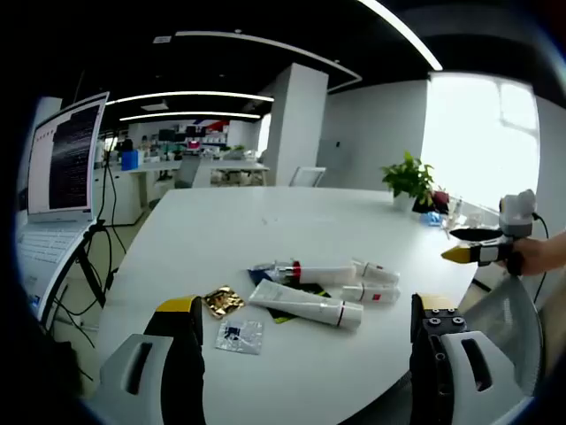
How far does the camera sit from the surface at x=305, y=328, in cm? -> Roughly 25.2cm from the viewpoint.
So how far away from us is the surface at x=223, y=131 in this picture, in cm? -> Depth: 526.6cm.
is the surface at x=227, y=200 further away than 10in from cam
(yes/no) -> yes
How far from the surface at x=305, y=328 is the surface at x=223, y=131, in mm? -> Around 6365mm, point to point.
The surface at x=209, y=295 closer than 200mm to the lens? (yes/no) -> no
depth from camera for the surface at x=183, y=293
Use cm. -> Roughly 26.8cm.
